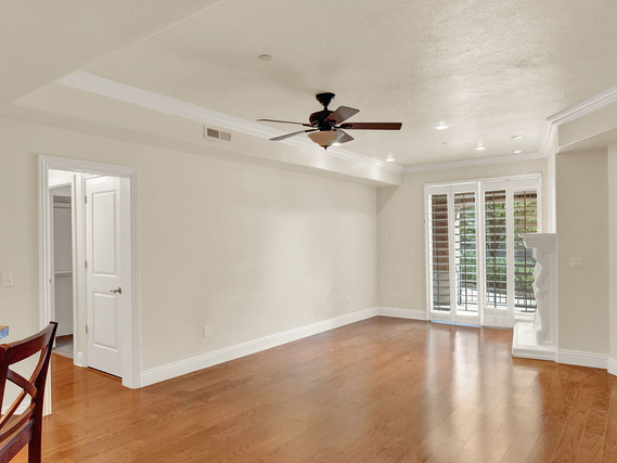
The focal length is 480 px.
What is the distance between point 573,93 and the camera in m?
4.42

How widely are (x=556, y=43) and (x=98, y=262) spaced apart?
14.5 ft

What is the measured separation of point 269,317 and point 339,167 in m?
2.29

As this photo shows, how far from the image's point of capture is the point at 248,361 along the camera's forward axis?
213 inches

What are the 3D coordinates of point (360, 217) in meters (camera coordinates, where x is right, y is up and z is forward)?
(0.84, 0.23, 8.24)

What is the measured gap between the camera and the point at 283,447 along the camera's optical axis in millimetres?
3186

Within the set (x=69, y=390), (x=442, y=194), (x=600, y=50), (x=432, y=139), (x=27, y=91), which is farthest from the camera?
(x=442, y=194)

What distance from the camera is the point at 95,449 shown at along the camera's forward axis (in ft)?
10.1

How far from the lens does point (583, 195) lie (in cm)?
538

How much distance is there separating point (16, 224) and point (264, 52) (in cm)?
229

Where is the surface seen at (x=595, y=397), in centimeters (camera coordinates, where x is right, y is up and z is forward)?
(245, -143, 433)

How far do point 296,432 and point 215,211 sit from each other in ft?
8.72

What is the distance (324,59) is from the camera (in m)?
3.39

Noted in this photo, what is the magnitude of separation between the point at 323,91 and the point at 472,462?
2.95m

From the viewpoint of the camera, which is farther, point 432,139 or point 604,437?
point 432,139

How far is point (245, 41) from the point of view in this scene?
307cm

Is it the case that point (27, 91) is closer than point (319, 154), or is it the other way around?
point (27, 91)

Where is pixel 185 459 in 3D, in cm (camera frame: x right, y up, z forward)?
(-79, -144, 296)

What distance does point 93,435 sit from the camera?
10.8ft

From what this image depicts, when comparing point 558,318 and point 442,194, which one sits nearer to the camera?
point 558,318

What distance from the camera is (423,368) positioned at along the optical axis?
5.26 m

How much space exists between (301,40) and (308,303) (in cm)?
440

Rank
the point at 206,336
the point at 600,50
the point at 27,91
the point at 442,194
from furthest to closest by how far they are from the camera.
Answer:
the point at 442,194 > the point at 206,336 > the point at 600,50 > the point at 27,91
